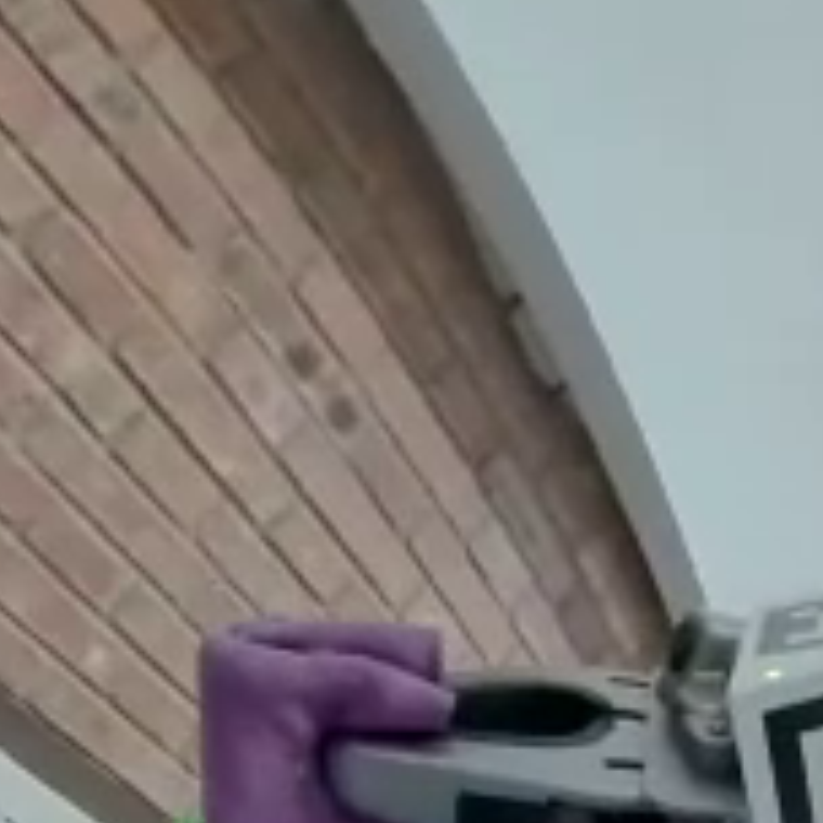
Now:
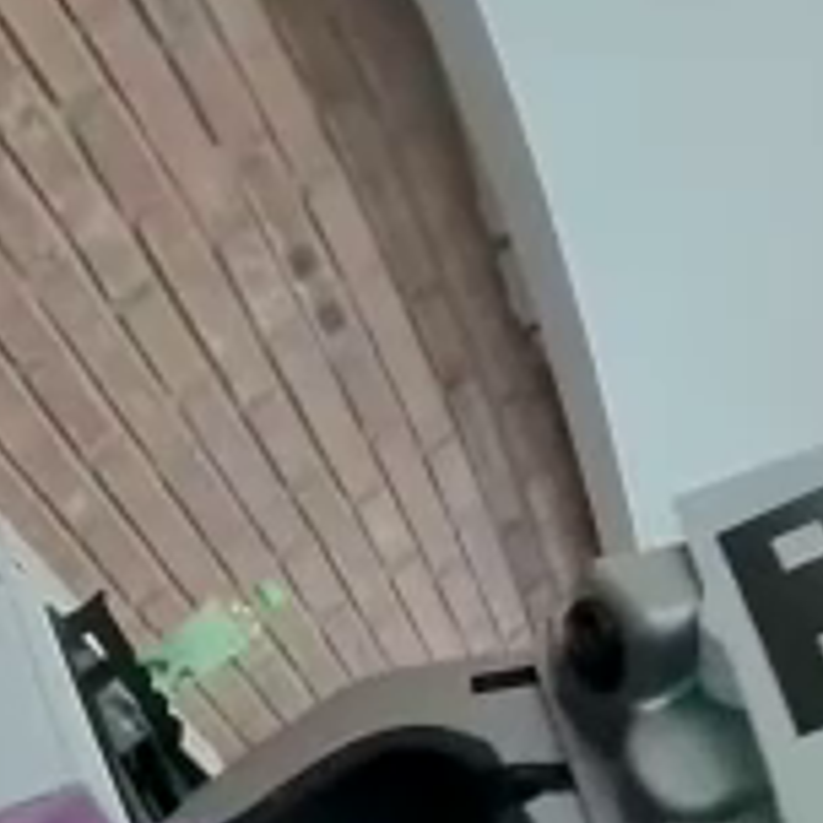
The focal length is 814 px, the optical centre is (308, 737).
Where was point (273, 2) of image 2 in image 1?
[224, 81]
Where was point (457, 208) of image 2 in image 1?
[459, 272]
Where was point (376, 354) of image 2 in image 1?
[396, 445]
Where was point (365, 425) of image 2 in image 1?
[396, 522]
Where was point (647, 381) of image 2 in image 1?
[693, 426]
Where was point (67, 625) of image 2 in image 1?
out of view
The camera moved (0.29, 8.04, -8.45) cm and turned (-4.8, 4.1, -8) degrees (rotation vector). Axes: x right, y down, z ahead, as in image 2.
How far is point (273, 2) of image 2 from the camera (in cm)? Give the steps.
Same point in image 1: (224, 81)
Lens distortion: too large to triangulate
Depth by eye ≈ 64.7 cm
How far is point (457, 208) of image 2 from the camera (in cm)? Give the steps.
Same point in image 1: (459, 272)
Lens distortion: too large to triangulate
Depth by eye ≈ 84.5 cm
